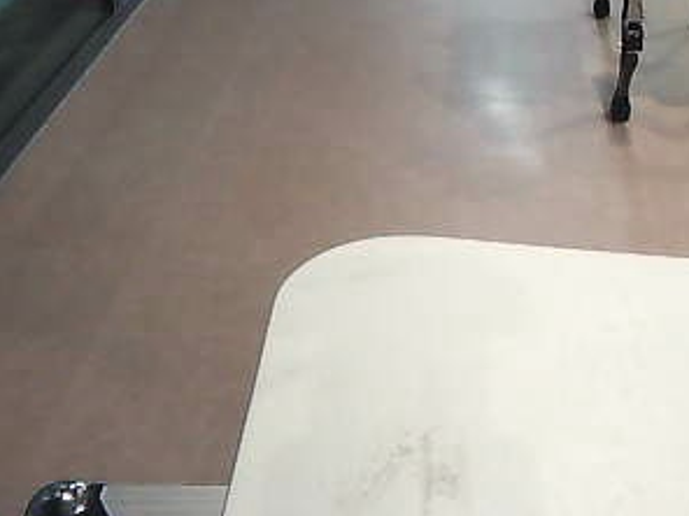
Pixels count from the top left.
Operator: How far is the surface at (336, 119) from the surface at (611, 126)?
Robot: Around 1.8 feet.
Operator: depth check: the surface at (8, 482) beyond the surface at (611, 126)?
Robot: No
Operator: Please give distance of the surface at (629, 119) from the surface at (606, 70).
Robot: Best guess: 0.8 feet.
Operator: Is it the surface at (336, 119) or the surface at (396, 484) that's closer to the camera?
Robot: I'd say the surface at (396, 484).
